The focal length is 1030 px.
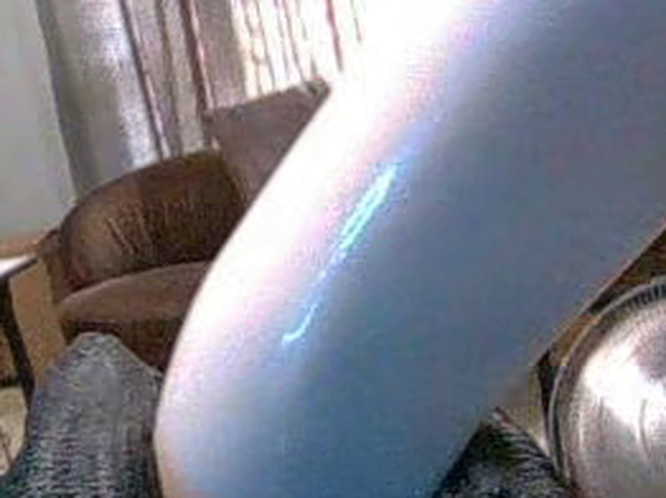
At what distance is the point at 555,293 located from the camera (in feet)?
0.23

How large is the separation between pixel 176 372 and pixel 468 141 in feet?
0.09

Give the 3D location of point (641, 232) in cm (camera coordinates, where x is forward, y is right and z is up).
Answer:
(7.3, 2.0, 0.1)

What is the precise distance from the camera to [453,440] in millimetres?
72

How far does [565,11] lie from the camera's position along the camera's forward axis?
0.07 m

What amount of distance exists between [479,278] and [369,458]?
0.55 inches

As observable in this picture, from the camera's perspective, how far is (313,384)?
6.9 cm

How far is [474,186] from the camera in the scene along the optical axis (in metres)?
0.07

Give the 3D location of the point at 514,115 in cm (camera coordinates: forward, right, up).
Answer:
(6.9, 1.1, 0.8)

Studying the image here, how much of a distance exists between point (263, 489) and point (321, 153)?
2.4 centimetres

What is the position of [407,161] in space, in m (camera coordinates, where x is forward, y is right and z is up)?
(0.070, 0.005, 0.006)

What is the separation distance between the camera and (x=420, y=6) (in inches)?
2.90

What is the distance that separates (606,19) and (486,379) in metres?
0.02

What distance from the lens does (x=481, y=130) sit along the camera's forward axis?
69 mm

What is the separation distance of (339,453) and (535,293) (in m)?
0.02

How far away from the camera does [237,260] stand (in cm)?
7.6

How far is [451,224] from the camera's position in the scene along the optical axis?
2.71 inches
